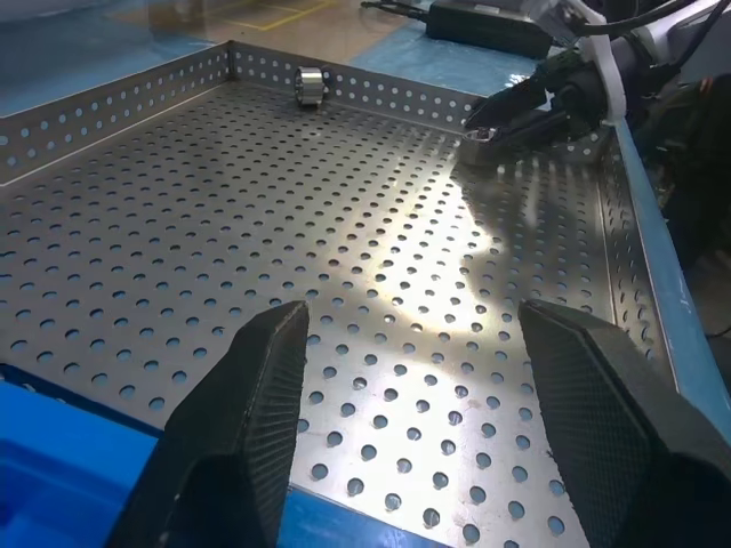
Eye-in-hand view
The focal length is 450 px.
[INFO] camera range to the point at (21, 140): 29.8 centimeters.
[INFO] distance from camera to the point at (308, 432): 18.5 centimeters.
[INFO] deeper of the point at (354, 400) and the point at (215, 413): The point at (354, 400).
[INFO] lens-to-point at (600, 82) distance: 31.5 centimeters.
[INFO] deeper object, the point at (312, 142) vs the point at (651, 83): The point at (312, 142).
